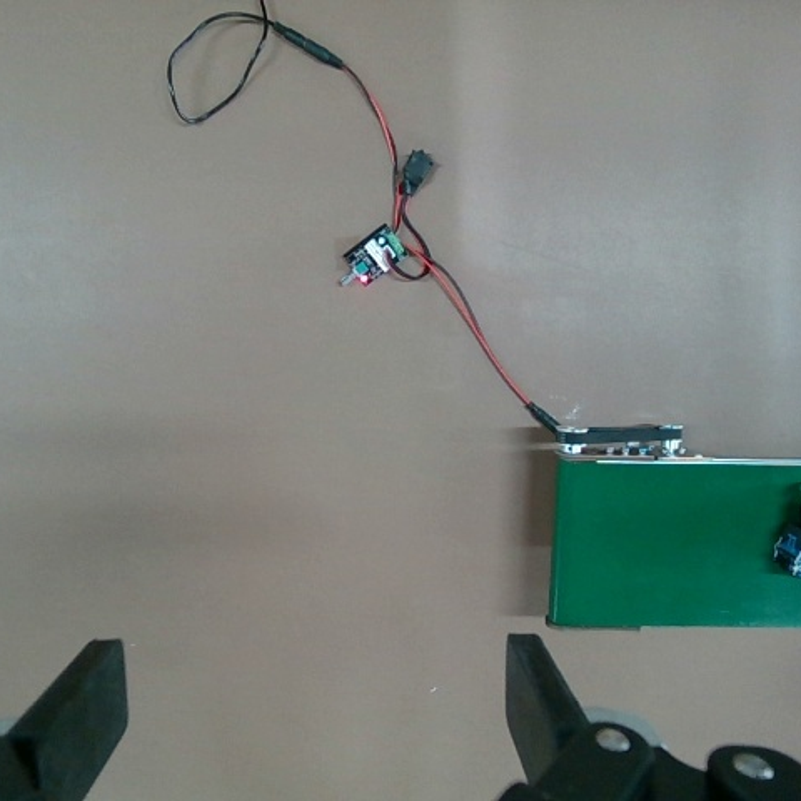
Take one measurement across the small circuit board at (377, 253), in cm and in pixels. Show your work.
Physical size ≈ 6.5 cm
Edge pixels: (341, 281), (398, 238)
Size in the image = √((398 - 341)² + (281 - 238)²) = 71 px
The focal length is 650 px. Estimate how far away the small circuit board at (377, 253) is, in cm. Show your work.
Depth = focal length · physical size / size in the image = 650 · 6.5 / 71 = 59.5 cm
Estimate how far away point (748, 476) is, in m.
0.56
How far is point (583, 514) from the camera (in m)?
0.56
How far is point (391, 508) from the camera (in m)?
0.63
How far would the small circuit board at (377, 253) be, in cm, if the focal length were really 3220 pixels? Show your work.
Depth = focal length · physical size / size in the image = 3220 · 6.5 / 71 = 294.8 cm
